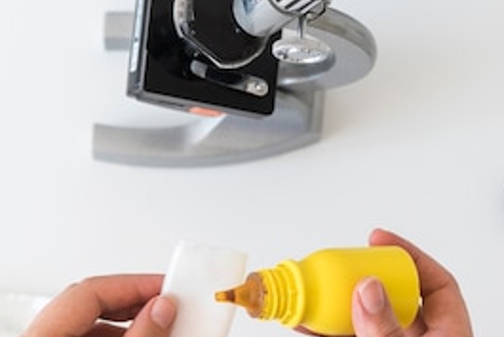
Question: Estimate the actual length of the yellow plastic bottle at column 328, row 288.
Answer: I'd put the yellow plastic bottle at column 328, row 288 at 11.1 cm.

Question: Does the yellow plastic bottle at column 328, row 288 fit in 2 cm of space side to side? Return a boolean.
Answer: false

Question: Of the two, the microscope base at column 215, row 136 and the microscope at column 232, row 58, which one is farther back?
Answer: Farther: the microscope base

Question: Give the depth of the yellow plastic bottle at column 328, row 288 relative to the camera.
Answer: 66.3 cm, roughly.

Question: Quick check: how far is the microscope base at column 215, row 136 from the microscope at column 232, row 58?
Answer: Around 16.3 cm.

